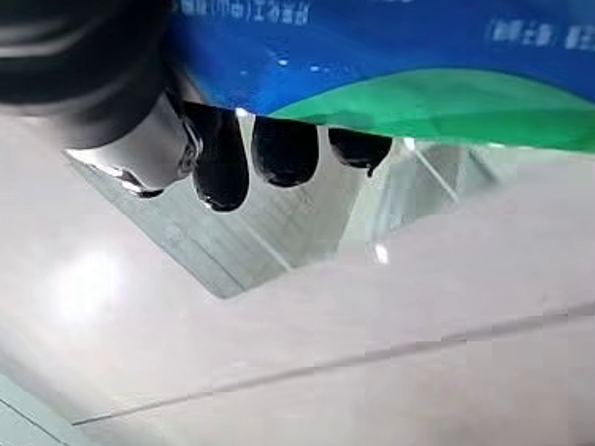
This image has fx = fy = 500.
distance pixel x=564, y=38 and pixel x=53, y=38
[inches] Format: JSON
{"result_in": 2.6}
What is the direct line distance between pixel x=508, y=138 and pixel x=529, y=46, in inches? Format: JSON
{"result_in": 0.7}
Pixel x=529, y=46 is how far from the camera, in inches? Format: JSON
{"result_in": 2.9}
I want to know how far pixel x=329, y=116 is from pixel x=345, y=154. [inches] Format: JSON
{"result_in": 1.9}
